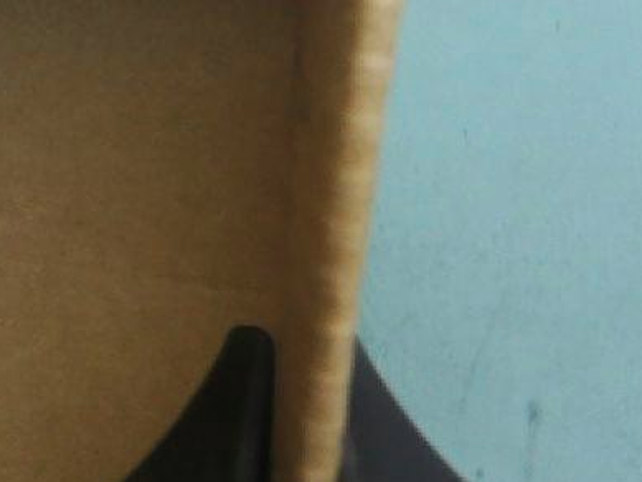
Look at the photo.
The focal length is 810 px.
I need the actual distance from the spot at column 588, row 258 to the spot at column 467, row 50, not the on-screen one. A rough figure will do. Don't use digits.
thirteen centimetres
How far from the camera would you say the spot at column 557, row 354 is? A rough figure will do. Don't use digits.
thirty-nine centimetres
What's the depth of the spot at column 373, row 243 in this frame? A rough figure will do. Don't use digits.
forty centimetres
